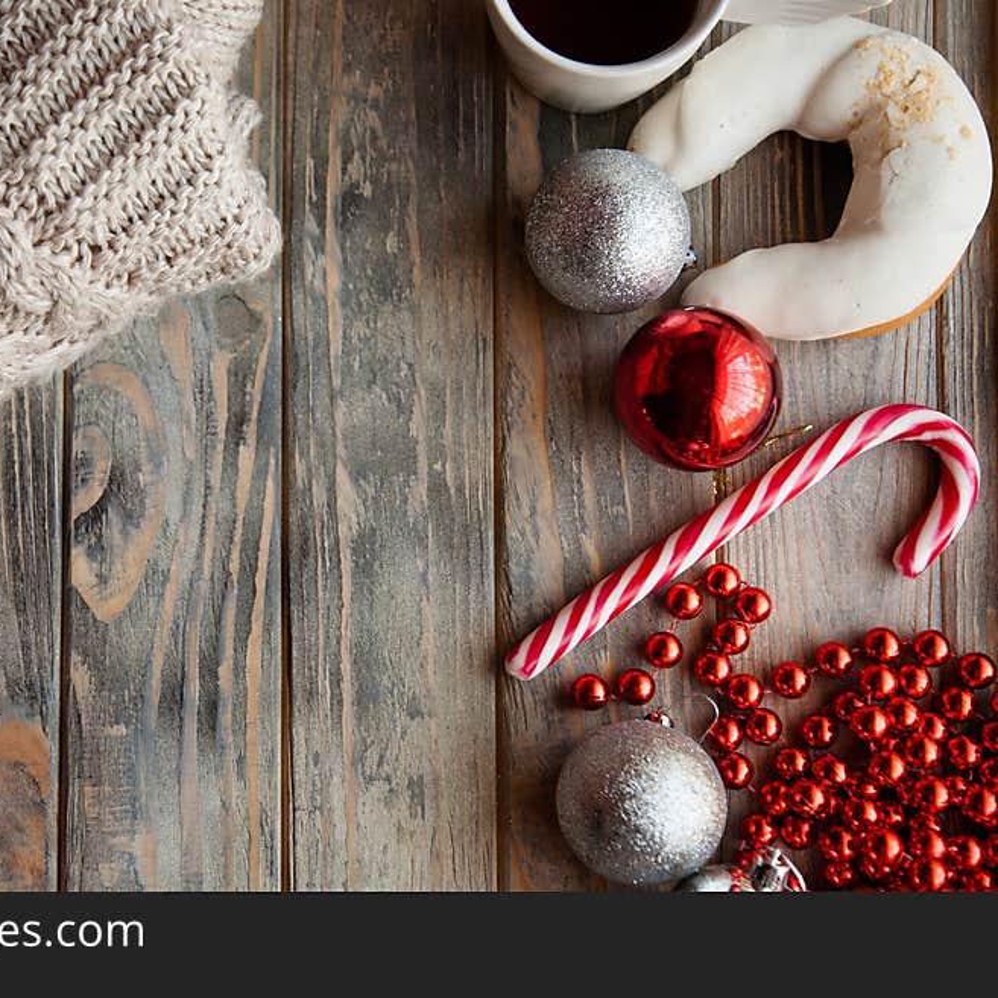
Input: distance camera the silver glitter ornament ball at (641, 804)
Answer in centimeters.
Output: 62.4 cm
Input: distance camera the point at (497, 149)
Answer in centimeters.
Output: 67.4 cm
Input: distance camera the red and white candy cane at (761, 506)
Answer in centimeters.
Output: 65.7 cm
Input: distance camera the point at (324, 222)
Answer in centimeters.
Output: 67.1 cm
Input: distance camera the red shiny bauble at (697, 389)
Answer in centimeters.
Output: 63.2 cm
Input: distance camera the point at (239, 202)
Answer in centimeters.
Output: 60.8 cm
